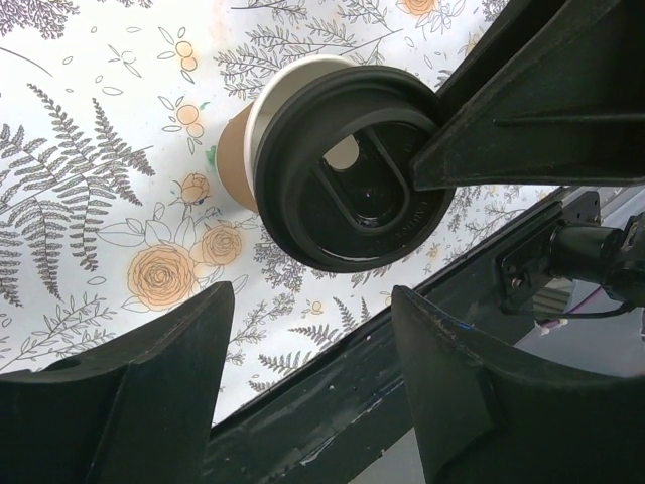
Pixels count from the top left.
Estimate the black lid seen at (355, 219)'s real width, not how big it looks in the image.
a) 104mm
b) 36mm
c) 62mm
d) 21mm
c
Looking at this photo, what's the depth of the black lid seen at (355, 219)?
a) 159mm
b) 240mm
a
